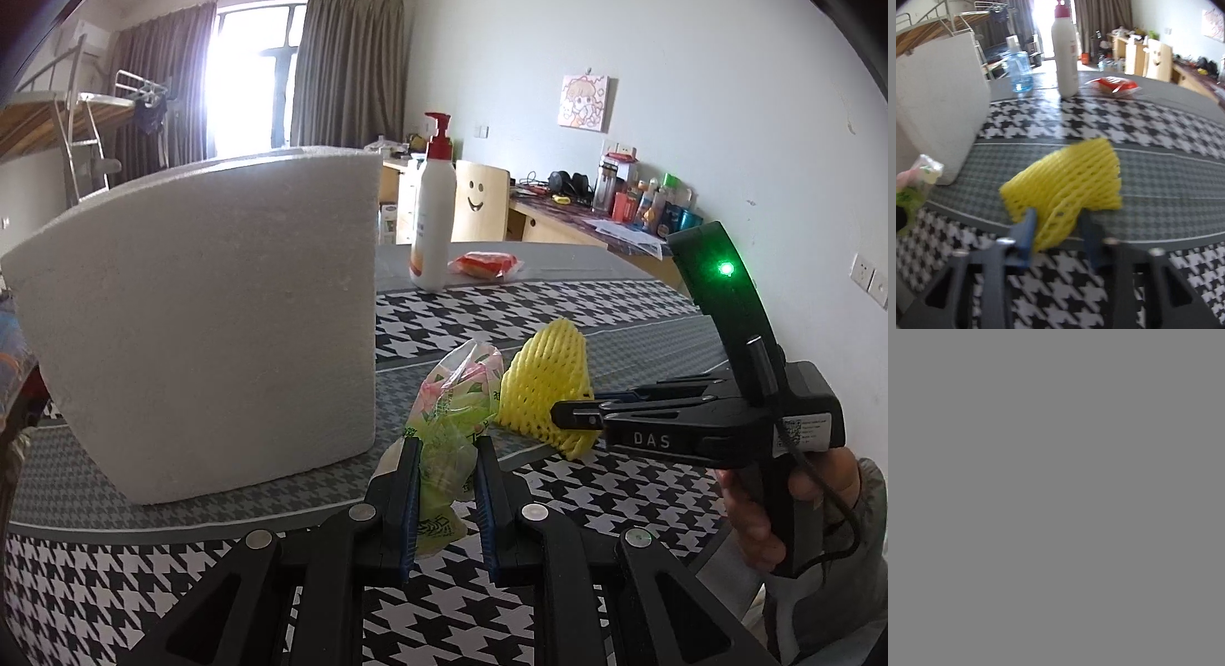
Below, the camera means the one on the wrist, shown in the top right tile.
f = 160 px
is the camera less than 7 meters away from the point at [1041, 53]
yep
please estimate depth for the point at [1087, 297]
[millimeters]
82 millimeters
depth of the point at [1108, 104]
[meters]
0.233 meters
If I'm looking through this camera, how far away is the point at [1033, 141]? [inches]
7.4 inches
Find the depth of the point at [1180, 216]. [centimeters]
11.0 centimeters
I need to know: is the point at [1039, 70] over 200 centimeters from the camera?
yep
